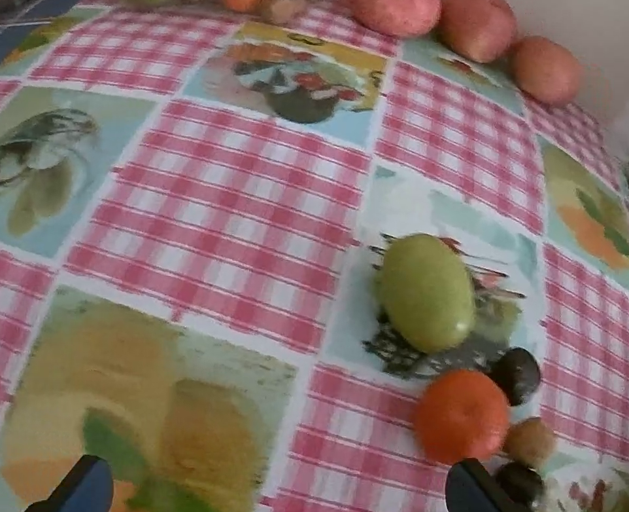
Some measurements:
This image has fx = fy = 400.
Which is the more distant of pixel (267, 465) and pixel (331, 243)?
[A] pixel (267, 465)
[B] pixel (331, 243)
B
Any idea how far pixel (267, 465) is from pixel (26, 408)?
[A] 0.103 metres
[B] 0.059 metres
A
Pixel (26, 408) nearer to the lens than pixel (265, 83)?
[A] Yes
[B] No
A
